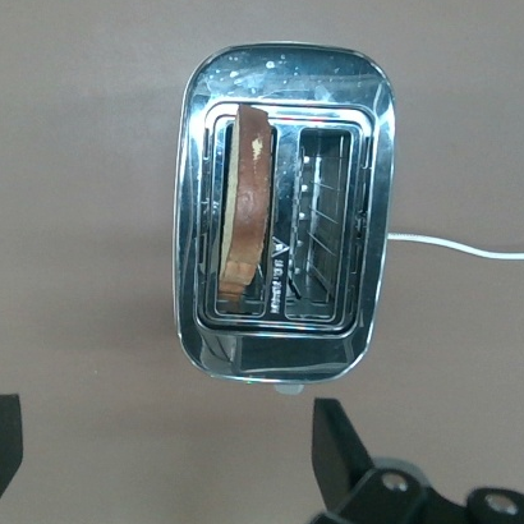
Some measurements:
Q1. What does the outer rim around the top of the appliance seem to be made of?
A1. Shiny, chrome-like metal

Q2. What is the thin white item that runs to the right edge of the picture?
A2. It is a power cord.

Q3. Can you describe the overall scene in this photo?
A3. A shiny two-slot toaster is seen from above on a plain greyish-brown surface, with a slice of bread in its left slot and its right slot empty. A white cord runs off to the right, and black gripper parts show at the bottom corners.

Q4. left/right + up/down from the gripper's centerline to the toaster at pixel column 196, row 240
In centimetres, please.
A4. right: 0.6 cm, up: 2.9 cm

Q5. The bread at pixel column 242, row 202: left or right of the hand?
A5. right

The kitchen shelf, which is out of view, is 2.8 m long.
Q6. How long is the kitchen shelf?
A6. The kitchen shelf is 2.8 m long.

